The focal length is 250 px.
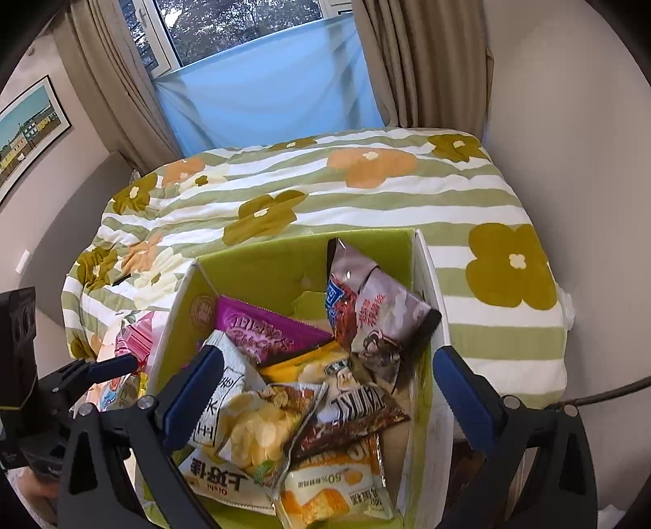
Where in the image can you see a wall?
(590, 143)

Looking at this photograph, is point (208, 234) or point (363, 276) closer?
point (363, 276)

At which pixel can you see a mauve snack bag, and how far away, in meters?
[374,318], 0.197 meters

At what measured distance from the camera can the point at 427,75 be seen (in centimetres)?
77.6

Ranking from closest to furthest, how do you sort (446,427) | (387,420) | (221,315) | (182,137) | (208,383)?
1. (208,383)
2. (446,427)
3. (387,420)
4. (221,315)
5. (182,137)

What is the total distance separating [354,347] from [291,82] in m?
1.356

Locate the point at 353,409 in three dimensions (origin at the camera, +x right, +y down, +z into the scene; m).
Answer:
(0.021, 0.108, 0.185)

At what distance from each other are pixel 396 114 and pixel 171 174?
1163 mm

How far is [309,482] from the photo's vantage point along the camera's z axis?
0.148 meters

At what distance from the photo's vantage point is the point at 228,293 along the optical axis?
0.945ft

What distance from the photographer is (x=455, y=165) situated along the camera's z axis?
704 mm

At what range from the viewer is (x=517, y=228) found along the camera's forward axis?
20.12 inches

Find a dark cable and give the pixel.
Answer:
(604, 395)

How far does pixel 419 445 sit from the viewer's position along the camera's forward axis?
16.4 centimetres

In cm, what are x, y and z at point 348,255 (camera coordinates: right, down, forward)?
(1.9, -2.1, 22.6)

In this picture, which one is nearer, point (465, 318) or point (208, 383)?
point (208, 383)

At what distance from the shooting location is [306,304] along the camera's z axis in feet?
0.999

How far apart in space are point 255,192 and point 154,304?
530 mm

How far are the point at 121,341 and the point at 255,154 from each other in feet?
3.294

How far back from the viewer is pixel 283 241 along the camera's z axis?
0.244 m
